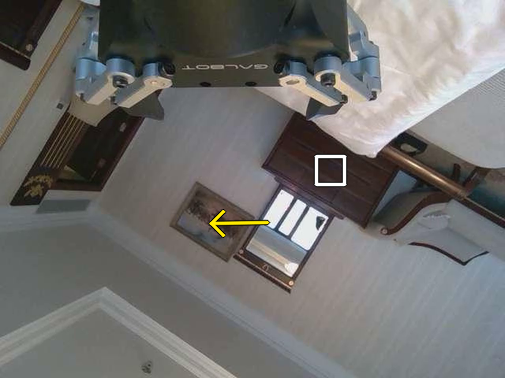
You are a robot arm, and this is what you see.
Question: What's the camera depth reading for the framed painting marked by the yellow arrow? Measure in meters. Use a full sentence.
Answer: Seen from the camera, the framed painting marked by the yellow arrow lies at a depth of 3.54 metres.

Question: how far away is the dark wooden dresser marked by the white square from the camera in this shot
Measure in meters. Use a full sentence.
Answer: Looking through the camera, the dark wooden dresser marked by the white square is about 2.99 metres away.

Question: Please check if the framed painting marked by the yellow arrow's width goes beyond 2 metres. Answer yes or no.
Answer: no

